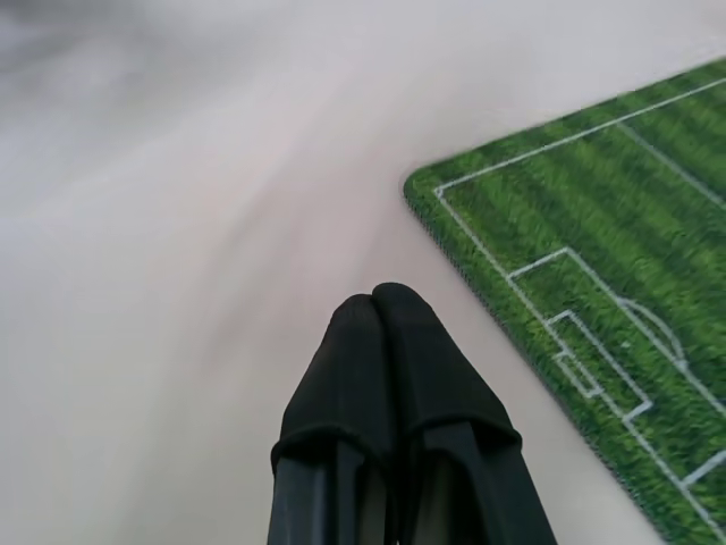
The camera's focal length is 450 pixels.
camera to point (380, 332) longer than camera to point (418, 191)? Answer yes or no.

No.

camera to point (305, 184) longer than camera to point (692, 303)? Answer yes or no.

Yes.

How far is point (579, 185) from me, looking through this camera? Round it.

~19 centimetres.

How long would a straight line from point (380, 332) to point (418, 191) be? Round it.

~12 centimetres.

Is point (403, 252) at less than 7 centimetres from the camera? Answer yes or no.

No.

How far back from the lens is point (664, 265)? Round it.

~17 centimetres.

